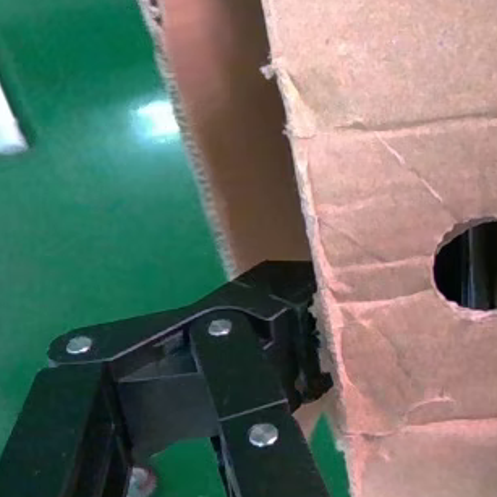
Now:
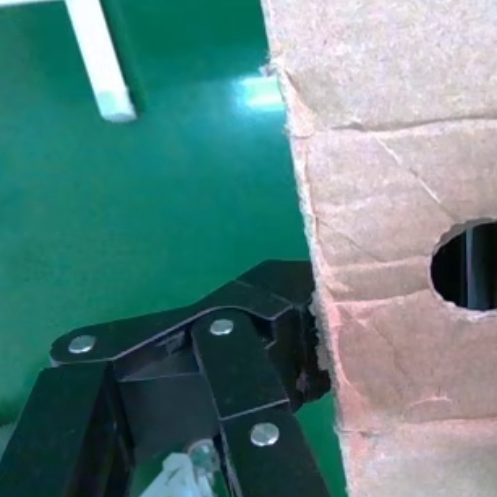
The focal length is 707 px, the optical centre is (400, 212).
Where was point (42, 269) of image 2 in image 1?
out of view
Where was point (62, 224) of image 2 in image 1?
out of view
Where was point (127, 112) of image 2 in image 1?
[17, 143]
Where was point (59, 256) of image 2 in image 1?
out of view
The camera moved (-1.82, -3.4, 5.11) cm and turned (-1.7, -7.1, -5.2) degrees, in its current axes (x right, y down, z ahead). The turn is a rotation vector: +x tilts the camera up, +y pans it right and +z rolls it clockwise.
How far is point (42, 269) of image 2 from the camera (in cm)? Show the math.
Match in image 1: out of view, so can't triangulate
Estimated depth ≈ 147.9 cm
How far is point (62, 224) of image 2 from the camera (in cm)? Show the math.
Match in image 1: out of view, so can't triangulate
Estimated depth ≈ 139.8 cm
